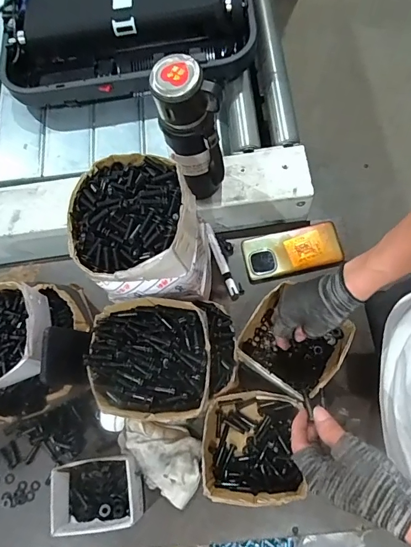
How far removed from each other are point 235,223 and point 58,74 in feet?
1.454

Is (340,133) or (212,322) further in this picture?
(340,133)

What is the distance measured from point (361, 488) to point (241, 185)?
470 mm

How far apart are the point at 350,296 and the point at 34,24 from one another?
734mm

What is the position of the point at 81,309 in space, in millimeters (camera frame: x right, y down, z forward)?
(-203, 59, 644)

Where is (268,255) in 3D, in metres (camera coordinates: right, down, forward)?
(0.109, -0.032, 0.686)

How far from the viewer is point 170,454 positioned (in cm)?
58.0

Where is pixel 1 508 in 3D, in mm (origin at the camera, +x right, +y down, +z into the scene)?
(-322, 370, 620)

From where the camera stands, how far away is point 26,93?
0.714m

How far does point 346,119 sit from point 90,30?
117.7 centimetres

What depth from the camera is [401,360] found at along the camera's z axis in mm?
459

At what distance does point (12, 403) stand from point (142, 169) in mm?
409

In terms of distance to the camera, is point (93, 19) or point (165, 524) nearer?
point (165, 524)

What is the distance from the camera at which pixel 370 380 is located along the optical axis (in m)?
0.614

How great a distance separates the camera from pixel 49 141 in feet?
2.472

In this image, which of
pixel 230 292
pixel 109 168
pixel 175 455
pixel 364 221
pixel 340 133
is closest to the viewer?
pixel 109 168

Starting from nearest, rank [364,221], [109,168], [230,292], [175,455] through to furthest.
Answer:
[109,168] → [175,455] → [230,292] → [364,221]

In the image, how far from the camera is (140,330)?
1.749 ft

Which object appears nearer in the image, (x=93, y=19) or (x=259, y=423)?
(x=259, y=423)

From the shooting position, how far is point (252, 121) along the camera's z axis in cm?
72.5

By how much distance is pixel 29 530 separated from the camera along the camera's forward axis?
0.604m

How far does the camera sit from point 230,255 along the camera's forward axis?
69.7 cm

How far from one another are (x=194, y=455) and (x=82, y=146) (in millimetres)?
581
